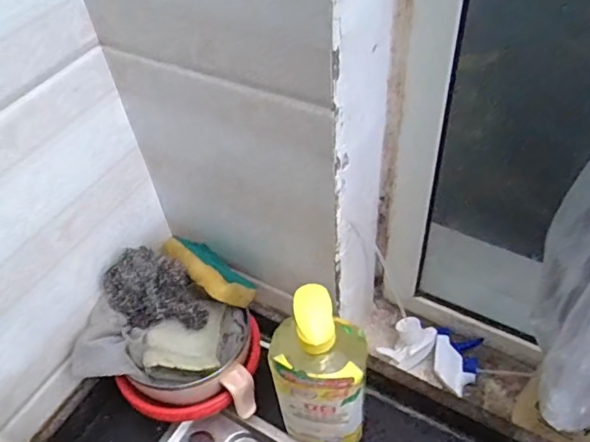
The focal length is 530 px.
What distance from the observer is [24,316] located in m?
0.545

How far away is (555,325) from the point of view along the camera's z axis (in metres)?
0.471

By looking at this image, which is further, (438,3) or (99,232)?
(99,232)

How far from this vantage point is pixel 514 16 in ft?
2.042

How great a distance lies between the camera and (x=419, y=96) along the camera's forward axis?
0.489 m

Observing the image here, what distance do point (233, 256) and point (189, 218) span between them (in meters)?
0.072

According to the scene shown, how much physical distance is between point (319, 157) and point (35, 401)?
426 millimetres

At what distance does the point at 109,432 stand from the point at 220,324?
0.199 meters

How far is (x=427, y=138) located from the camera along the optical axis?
0.522 m

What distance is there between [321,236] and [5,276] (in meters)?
0.306

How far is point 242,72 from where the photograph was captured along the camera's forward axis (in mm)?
436

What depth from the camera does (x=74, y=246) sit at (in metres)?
0.574

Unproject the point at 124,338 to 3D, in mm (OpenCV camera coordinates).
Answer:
(-192, 132, 597)

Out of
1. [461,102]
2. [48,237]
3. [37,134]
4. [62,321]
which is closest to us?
[37,134]

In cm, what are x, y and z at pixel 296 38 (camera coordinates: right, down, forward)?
(0.1, -13.1, 38.3)

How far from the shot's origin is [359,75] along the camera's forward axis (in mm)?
425

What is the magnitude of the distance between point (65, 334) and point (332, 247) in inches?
12.75

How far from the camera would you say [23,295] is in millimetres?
534

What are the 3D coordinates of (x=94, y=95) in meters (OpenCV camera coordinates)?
(-0.198, -0.124, 0.523)

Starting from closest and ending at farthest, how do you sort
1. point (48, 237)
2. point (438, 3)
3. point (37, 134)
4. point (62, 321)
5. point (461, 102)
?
point (438, 3), point (37, 134), point (48, 237), point (62, 321), point (461, 102)

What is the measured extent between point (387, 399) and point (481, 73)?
1.461 ft

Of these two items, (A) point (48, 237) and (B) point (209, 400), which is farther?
(B) point (209, 400)
